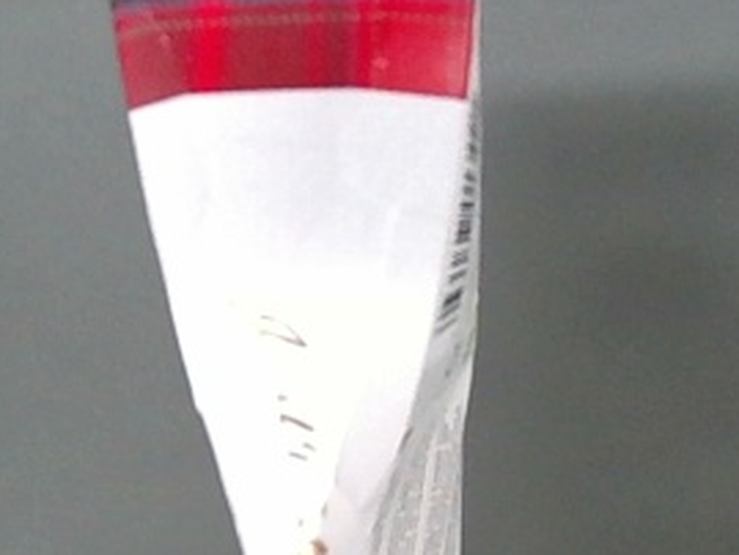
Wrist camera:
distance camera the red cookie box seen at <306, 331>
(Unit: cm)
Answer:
Its depth is about 12.4 centimetres.
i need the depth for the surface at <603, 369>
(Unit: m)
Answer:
Looks like 0.488 metres.
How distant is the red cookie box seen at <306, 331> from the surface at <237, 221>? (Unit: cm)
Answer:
About 1.5 centimetres, straight-line.
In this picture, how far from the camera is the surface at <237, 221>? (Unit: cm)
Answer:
The surface at <237, 221> sits about 12.5 centimetres away.
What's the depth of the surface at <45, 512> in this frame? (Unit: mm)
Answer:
Looks like 523 millimetres.
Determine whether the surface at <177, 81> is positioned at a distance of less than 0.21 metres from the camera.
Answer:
Yes
